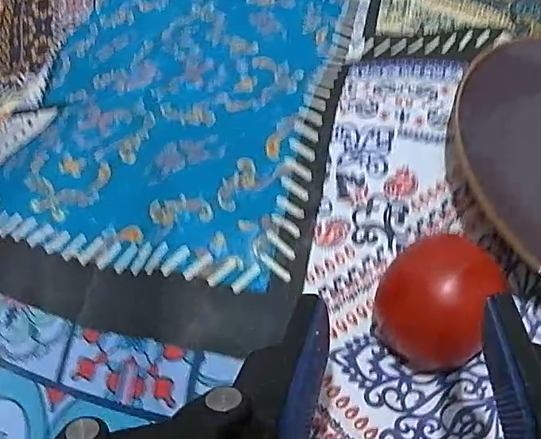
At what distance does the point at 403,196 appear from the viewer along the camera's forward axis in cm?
21.0

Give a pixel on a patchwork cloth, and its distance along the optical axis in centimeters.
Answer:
(186,116), 25.7 centimeters

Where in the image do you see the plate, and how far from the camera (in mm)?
(509,165), 194 mm

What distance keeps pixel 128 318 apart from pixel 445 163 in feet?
0.518

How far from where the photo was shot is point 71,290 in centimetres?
21.0

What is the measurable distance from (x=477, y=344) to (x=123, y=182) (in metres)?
0.177

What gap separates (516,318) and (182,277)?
0.457 ft

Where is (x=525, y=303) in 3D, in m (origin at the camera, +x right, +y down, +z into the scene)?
(0.099, 0.035, 0.172)

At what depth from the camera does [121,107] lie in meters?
0.273

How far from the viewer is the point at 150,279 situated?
20.5 centimetres

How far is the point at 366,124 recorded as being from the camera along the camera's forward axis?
22.9 centimetres

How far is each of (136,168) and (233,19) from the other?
0.503 feet

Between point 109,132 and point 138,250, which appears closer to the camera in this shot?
point 138,250

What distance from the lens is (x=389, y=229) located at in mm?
203

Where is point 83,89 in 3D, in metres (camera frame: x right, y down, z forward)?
(-0.150, -0.095, 0.352)

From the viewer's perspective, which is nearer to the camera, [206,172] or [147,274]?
[147,274]

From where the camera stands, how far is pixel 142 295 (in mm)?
201

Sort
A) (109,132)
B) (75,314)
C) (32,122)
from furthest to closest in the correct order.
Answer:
(32,122)
(109,132)
(75,314)

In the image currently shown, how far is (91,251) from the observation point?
0.219 metres

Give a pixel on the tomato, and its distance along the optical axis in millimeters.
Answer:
(439, 298), 148 millimeters
